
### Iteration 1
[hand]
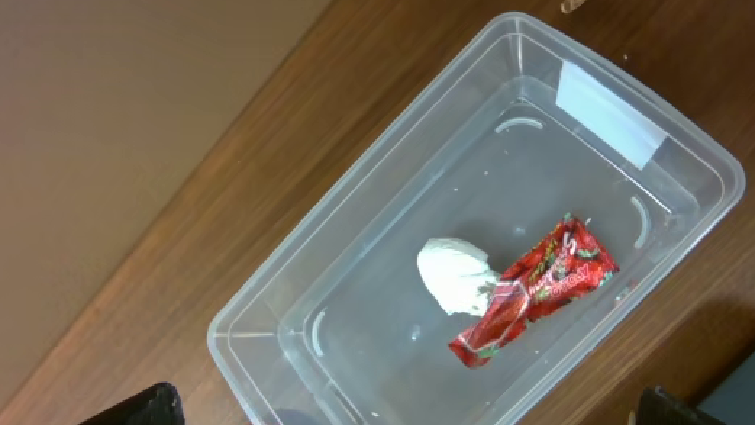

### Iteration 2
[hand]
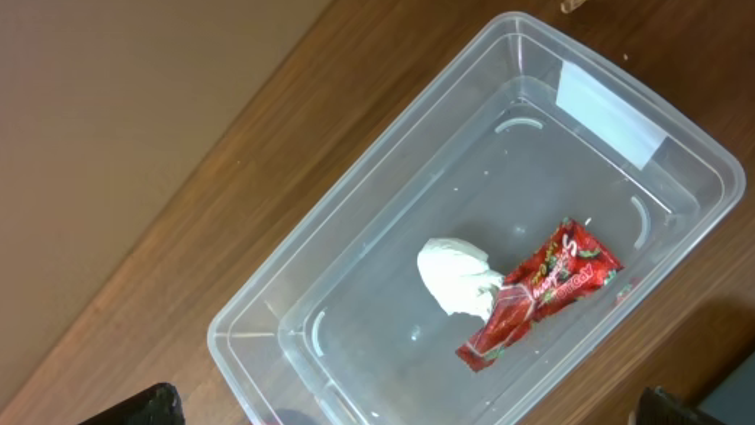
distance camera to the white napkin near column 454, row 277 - 35.0 centimeters
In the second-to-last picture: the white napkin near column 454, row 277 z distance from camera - 35.1 centimeters
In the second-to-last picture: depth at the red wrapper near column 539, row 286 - 35.8 centimeters
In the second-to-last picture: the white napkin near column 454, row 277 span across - 6.1 centimeters
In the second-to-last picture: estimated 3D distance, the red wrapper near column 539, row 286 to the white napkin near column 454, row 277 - 6.6 centimeters
